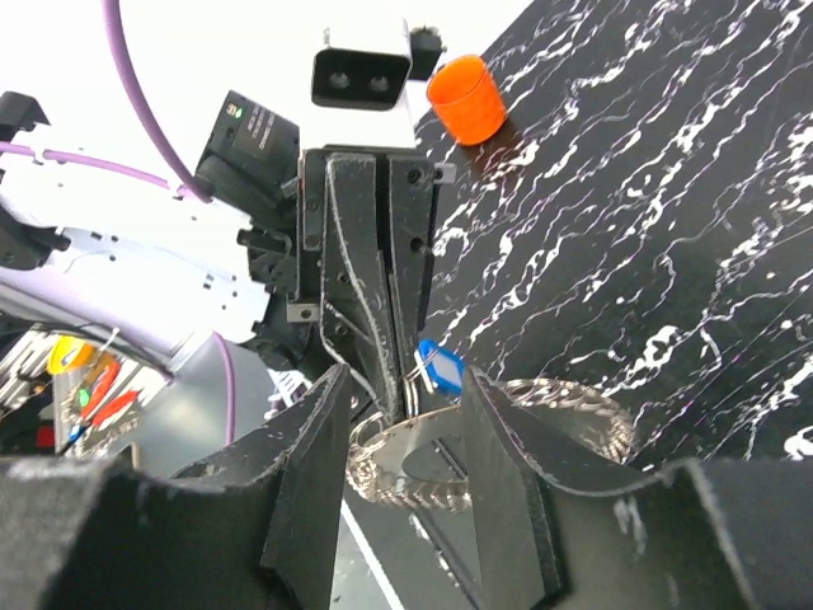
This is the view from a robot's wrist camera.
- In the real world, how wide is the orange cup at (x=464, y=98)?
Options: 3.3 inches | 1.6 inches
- 3.3 inches
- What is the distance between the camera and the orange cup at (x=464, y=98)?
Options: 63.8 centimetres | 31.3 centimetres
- 63.8 centimetres
